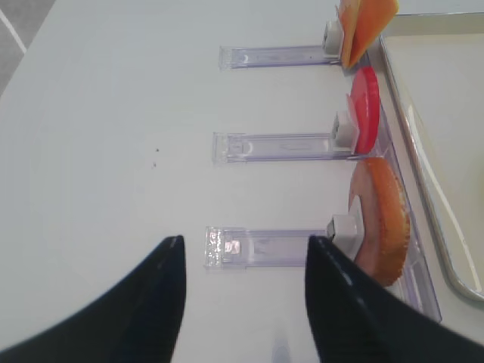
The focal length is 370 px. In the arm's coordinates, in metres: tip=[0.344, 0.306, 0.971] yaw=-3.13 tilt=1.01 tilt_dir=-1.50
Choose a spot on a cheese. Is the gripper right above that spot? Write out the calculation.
Cheese: at (365, 23)
Where the gripper would land: (268, 356)
Error right in the picture ≈ 0.126 m
Error up in the picture ≈ 0.321 m
Picture right, in the arm's axes = (cos(yaw), sin(yaw)) = (cos(-3.13), sin(-3.13)) = (-1.000, -0.012)
Picture up, in the arm's axes = (-sin(yaw), cos(yaw)) = (0.012, -1.000)
Move = error right × picture right + error up × picture up = 0.126 × (-1.000, -0.012) + 0.321 × (0.012, -1.000) = (-0.122, -0.323) m
Goal = tip + move = (0.344, 0.306) + (-0.122, -0.323) = (0.222, -0.017) m
Distance to move = √((-0.122)² + (-0.323)²) = 0.345 m
Lined up (within 0.02 m)? 0.345 ≥ 0.02, so no
